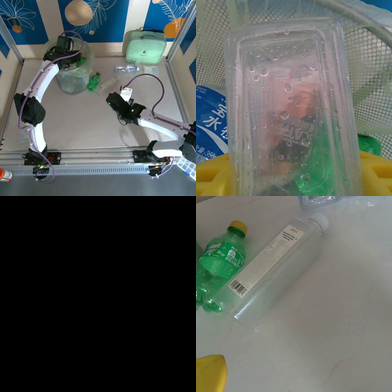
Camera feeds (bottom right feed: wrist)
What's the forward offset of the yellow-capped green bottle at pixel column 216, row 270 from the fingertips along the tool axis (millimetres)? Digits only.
211
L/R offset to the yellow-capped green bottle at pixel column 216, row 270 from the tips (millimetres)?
left by 139
